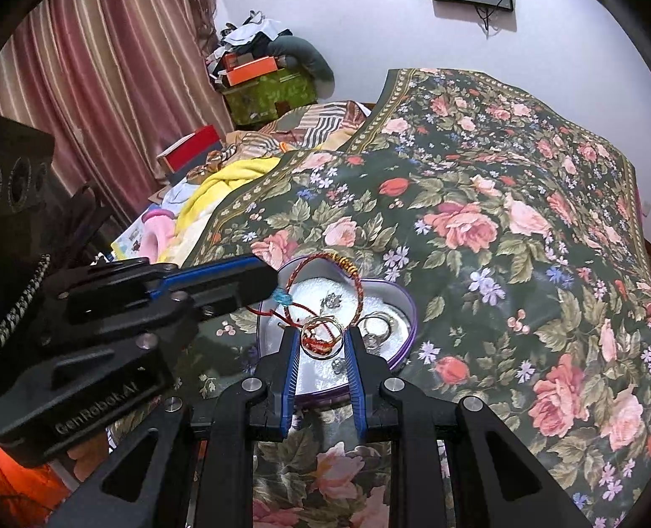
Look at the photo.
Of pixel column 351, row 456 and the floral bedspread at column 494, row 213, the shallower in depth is pixel column 351, row 456.
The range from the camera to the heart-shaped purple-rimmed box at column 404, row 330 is 14.1cm.
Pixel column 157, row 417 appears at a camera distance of 5.6cm.
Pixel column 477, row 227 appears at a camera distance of 18.3cm.
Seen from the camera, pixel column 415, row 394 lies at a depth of 7.2cm.
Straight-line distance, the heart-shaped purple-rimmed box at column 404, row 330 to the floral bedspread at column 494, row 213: 14.2cm.
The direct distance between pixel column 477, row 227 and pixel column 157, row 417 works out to 22.7cm.
